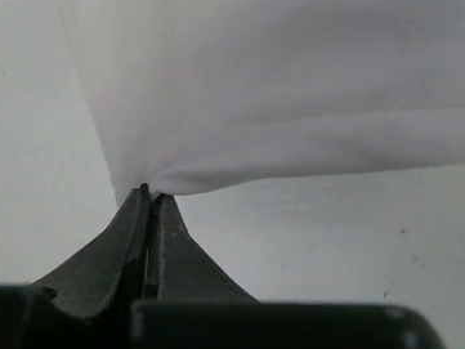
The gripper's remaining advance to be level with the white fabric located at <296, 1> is 0.063 m.
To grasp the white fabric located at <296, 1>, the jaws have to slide right.
